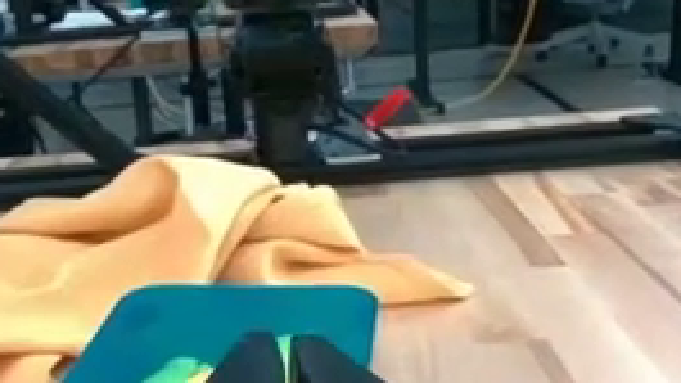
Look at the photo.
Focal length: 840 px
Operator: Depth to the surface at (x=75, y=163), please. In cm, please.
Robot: Close to 84.2 cm.
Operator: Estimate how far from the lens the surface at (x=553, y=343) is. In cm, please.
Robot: Estimated at 47.7 cm.
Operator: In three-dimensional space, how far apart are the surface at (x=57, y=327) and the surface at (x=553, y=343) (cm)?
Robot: It comes to 27.7 cm.
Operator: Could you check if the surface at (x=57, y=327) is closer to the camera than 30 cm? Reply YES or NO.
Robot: NO
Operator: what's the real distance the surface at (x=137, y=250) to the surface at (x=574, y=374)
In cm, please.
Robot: Roughly 27.0 cm.
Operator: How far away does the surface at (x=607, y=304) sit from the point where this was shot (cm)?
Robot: Estimated at 51.9 cm.
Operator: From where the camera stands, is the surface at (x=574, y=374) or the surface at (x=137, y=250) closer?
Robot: The surface at (x=574, y=374) sits closer.
